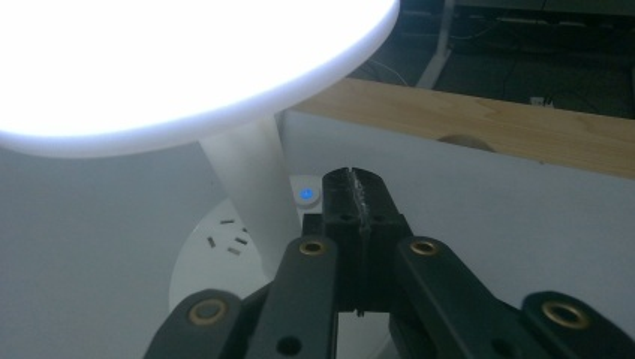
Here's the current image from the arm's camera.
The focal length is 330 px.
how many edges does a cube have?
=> a cube has 12 edges.
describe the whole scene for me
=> a dark gripper reaches in from the bottom over a pale grey tabletop, in front of a lit white lamp with a round head and a round base. the base has socket slots and a small glowing blue spot. behind it there's a light wooden strip, and the area past that is dark with some cables.
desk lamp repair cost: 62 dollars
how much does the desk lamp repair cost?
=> the repair costs 62 dollars.
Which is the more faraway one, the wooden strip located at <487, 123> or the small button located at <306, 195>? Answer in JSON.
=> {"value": "wooden strip"}
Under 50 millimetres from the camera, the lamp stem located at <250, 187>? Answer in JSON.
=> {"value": false}
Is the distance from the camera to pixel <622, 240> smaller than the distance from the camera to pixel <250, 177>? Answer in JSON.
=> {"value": false}
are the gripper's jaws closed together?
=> yes, they're closed
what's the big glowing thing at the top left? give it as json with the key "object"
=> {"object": "lamp"}
